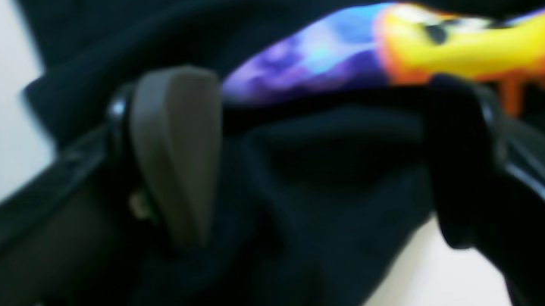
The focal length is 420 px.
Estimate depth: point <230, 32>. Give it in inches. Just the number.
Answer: 8.6
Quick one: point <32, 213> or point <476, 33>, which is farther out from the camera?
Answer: point <476, 33>
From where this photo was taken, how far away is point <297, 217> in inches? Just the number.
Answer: 7.8
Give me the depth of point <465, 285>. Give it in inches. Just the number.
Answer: 7.8
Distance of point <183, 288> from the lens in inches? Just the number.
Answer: 7.9
